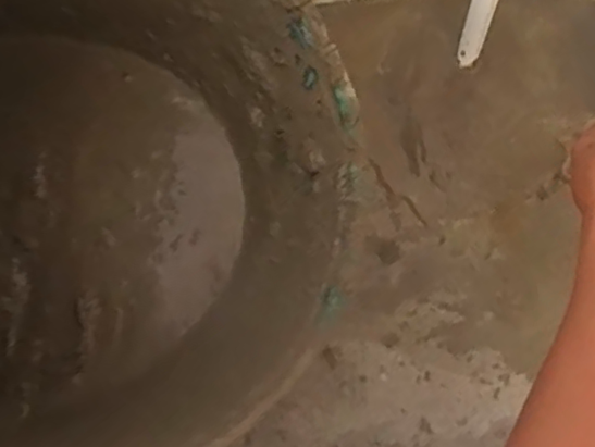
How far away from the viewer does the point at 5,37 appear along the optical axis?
19.31 inches

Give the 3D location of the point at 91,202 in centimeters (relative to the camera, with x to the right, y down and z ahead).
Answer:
(-14.0, -1.6, 48.3)

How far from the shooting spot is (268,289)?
414mm

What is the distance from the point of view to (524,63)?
60.2 cm

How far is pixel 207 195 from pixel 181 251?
0.139ft

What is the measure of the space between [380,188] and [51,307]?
0.939ft

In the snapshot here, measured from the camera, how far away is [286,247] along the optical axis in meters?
0.419

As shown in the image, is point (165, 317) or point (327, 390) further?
point (327, 390)

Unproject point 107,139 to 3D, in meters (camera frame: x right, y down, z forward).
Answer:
(-0.133, -0.061, 0.489)

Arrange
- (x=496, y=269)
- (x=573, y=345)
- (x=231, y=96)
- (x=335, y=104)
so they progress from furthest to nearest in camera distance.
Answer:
(x=496, y=269) → (x=231, y=96) → (x=335, y=104) → (x=573, y=345)

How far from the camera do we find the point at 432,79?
0.605 meters

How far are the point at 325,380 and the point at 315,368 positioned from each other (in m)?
0.014

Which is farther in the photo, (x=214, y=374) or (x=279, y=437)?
(x=279, y=437)

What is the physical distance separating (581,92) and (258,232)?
0.357 m

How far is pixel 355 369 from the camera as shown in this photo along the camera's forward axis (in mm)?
587

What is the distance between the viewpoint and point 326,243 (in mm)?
386

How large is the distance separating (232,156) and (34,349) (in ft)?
0.593

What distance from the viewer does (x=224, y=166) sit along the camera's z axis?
18.69 inches

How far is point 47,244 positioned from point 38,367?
8.1 centimetres

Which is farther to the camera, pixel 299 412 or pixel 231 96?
pixel 299 412

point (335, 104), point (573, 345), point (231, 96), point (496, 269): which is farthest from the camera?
point (496, 269)

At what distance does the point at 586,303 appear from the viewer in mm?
363

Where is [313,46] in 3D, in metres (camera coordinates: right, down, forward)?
(0.010, -0.107, 0.388)
